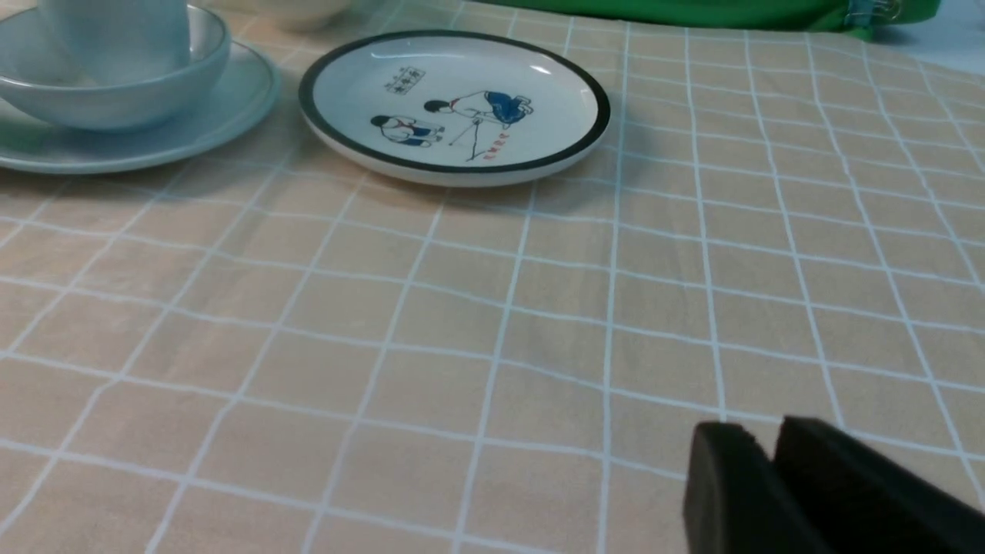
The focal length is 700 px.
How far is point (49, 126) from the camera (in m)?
0.391
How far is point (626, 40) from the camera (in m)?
0.587
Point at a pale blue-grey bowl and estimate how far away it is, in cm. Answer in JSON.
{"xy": [169, 97], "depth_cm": 37.4}
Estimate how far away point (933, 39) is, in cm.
65.2
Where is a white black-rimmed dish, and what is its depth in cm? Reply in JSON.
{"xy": [452, 108], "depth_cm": 46.4}
